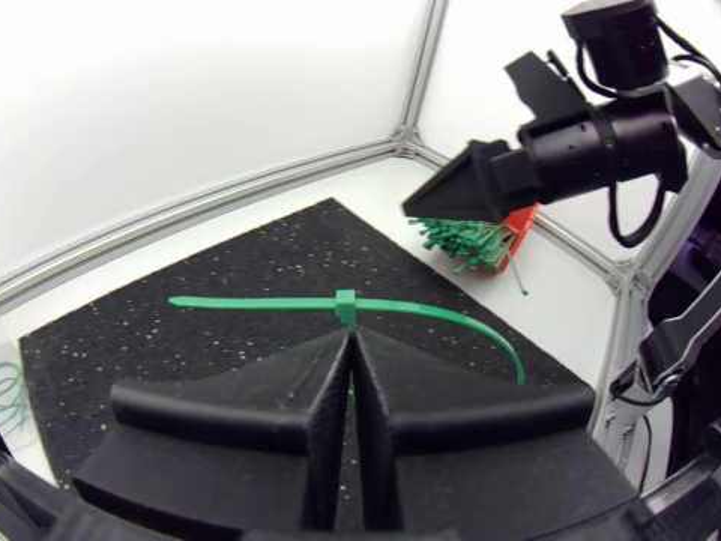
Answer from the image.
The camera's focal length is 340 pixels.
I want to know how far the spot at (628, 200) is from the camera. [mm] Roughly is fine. 572 mm
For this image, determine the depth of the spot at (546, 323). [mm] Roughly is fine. 512 mm
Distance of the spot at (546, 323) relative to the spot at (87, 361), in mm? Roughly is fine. 672 mm
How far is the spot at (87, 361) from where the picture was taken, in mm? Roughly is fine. 302 mm
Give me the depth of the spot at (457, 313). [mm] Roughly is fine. 477 mm
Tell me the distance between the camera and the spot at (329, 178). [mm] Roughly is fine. 734 mm
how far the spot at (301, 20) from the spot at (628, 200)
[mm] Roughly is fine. 767 mm
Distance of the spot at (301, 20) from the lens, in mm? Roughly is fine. 476 mm
